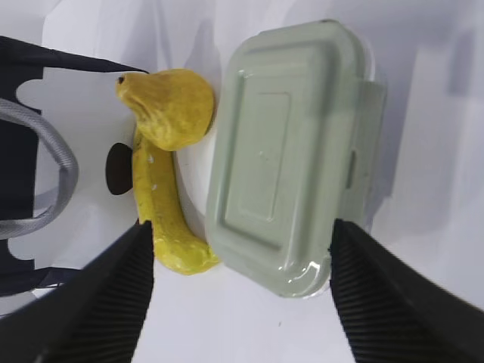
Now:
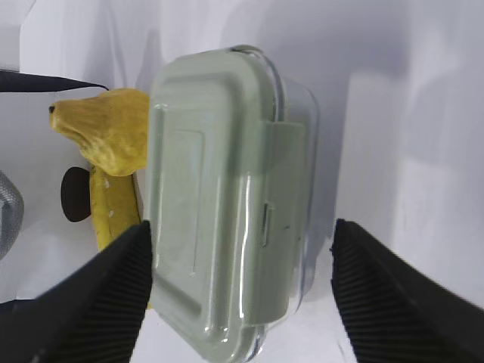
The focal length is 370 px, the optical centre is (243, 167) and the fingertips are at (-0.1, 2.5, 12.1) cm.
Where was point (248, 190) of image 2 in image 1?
[339, 138]
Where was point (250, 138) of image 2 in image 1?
[343, 94]
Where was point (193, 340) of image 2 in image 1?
[266, 280]
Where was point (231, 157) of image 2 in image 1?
[322, 111]
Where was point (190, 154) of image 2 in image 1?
[274, 113]
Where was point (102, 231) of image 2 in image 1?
[145, 203]
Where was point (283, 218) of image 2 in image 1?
[364, 166]
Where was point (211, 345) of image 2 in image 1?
[287, 279]
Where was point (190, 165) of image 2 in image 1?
[273, 123]
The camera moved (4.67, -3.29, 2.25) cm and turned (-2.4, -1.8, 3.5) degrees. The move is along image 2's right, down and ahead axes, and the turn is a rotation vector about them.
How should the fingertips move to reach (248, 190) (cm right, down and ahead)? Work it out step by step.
Match in image 1: (339, 138)
Lens distortion: small
With the camera's turn undone = (339, 138) rotated by (2.4, 1.8, -3.5) degrees = (350, 116)
Parallax in x = 350 - 248 = 102 px
Pixels from centre = 350 - 243 = 107 px
Depth = (focal length * move right - pixels from centre * move ahead) / parallax = (370 * 4.67 - 107 * 2.25) / 102 = (1727.9 - 240.75) / 102 = 1487.15 / 102 = 14.6 cm
Right of the camera = (x - centre x) * depth / focal length = (248 - 243) * 14.6 / 370 = 0.2 cm
Down from the camera = (y - centre y) * depth / focal length = (190 - 167) * 14.6 / 370 = 0.9 cm
Offset = (right, down, depth) - fingertips = (0.2, 0.9, 14.6) - (-0.1, 2.5, 12.1) = (0.3, -1.6, 2.5) cm
Would closing now pinch that exact spot? no
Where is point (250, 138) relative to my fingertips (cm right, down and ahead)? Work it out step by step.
Match in image 1: (343, 94)
Lens distortion: small
With the camera's turn undone = (343, 94) rotated by (2.4, 1.8, -3.5) degrees = (351, 71)
Parallax in x = 351 - 250 = 101 px
Pixels from centre = 351 - 243 = 108 px
Depth = (focal length * move right - pixels from centre * move ahead) / parallax = (370 * 4.67 - 108 * 2.25) / 101 = (1727.9 - 243) / 101 = 1484.9 / 101 = 14.7 cm
Right of the camera = (x - centre x) * depth / focal length = (250 - 243) * 14.7 / 370 = 0.3 cm
Down from the camera = (y - centre y) * depth / focal length = (138 - 167) * 14.7 / 370 = -1.2 cm
Offset = (right, down, depth) - fingertips = (0.3, -1.2, 14.7) - (-0.1, 2.5, 12.1) = (0.4, -3.7, 2.6) cm
Would closing now pinch that exact spot? no
